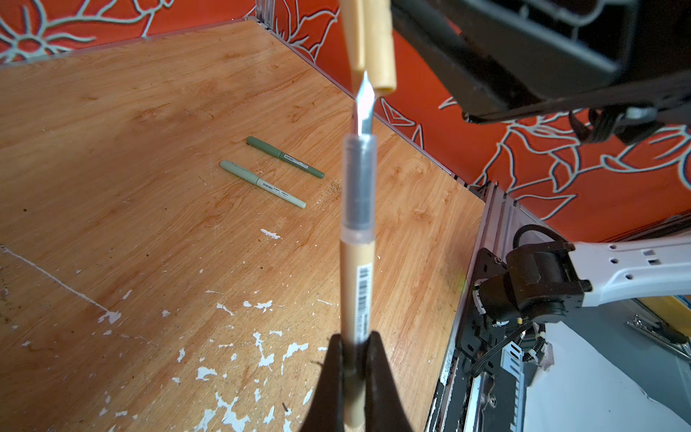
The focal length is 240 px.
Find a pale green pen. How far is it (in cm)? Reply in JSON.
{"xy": [234, 168], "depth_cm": 36.5}
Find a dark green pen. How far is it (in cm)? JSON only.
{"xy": [253, 141], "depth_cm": 40.6}
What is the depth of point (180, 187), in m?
0.334
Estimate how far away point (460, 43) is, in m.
0.086
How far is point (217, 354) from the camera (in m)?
0.258
